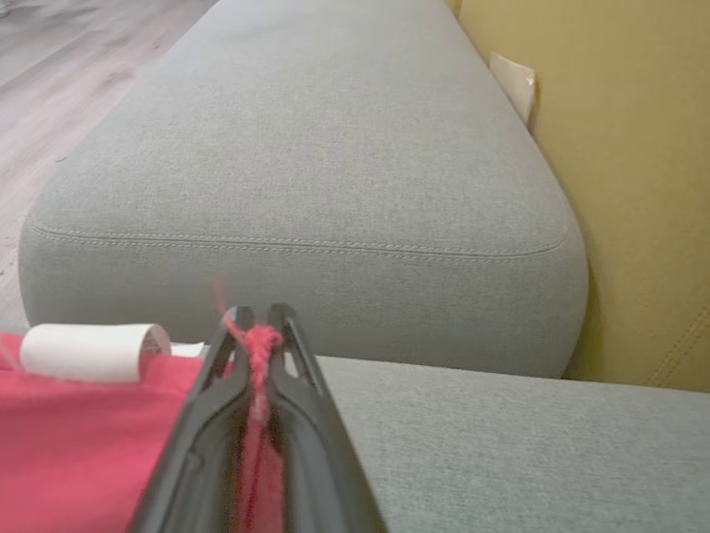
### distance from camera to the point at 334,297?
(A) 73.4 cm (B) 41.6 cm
B

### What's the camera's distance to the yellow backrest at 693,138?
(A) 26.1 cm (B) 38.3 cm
B

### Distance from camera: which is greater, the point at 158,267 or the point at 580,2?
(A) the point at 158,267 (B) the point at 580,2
B

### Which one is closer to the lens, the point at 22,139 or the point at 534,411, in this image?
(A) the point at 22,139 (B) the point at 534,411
B

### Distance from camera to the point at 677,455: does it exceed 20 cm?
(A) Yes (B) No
A

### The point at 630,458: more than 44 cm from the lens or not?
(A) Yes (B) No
B

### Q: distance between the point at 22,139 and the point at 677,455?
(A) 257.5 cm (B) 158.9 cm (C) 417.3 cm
B

